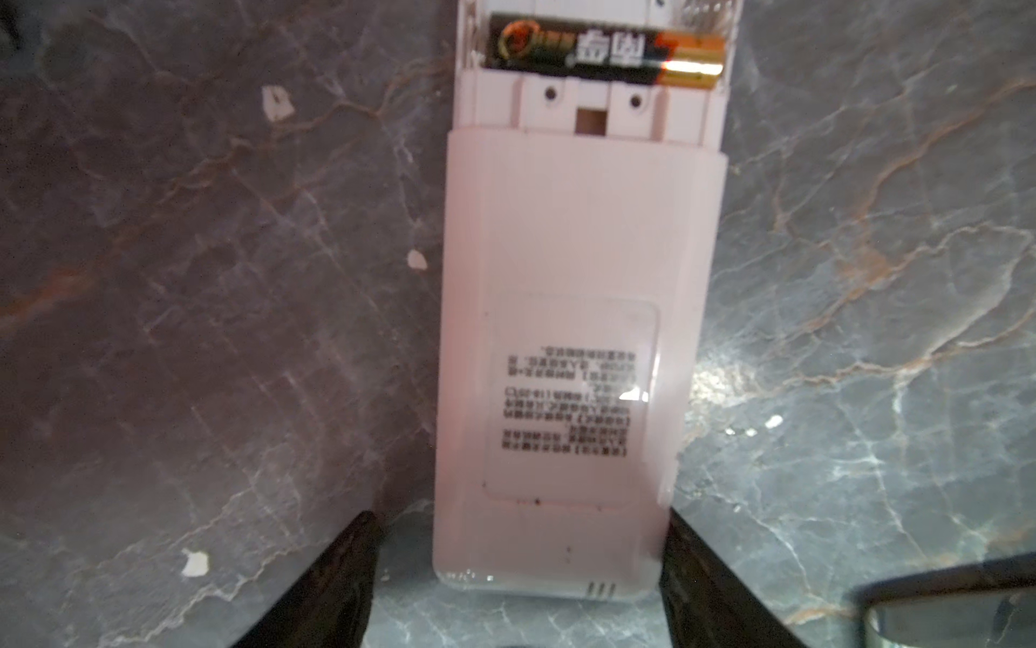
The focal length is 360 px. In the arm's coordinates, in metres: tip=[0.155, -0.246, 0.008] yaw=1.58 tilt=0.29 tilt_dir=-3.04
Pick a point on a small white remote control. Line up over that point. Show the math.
Small white remote control: at (571, 337)
Where the gripper would land: (510, 532)
Error right in the picture ≈ 0.012 m
Error up in the picture ≈ 0.051 m
Picture right, in the arm's axes = (cos(yaw), sin(yaw)) = (cos(1.58), sin(1.58)) = (-0.009, 1.000)
Picture up, in the arm's axes = (-sin(yaw), cos(yaw)) = (-1.000, -0.009)
Move = error right × picture right + error up × picture up = 0.012 × (-0.009, 1.000) + 0.051 × (-1.000, -0.009) = (-0.051, 0.012) m
New position = tip + move = (0.155, -0.246) + (-0.051, 0.012) = (0.104, -0.234) m
Length of the move = √((-0.051)² + 0.012²) = 0.052 m
Lined up to begin with (within 0.02 m)? 0.052 ≥ 0.02, so no
